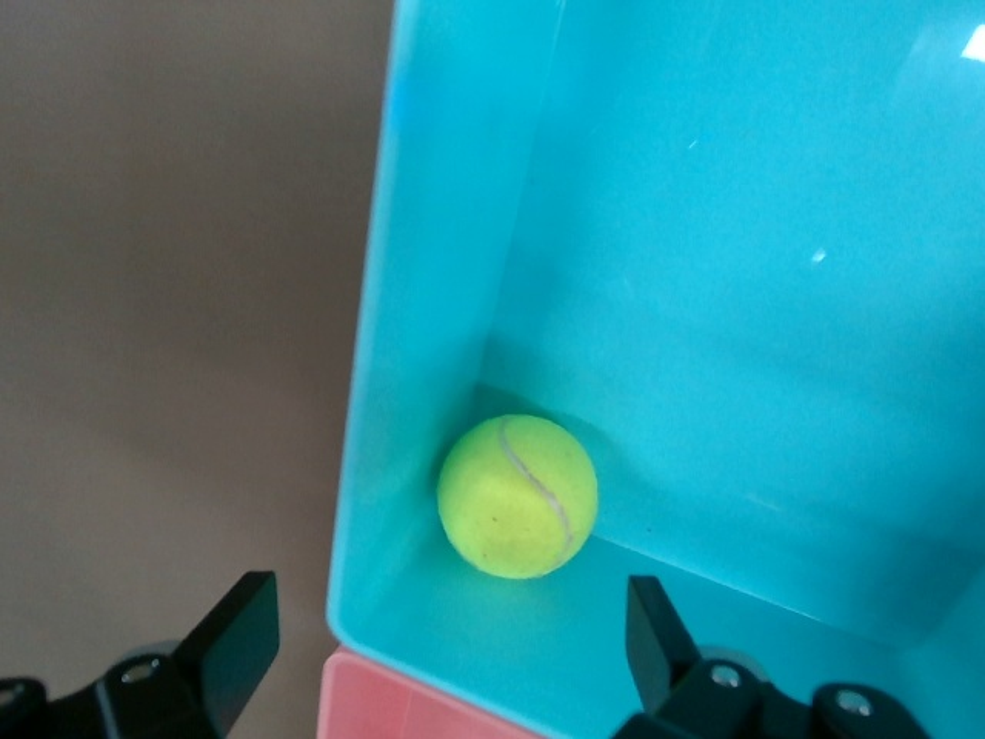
the ball seen at 517,496 width ... 6.4 cm
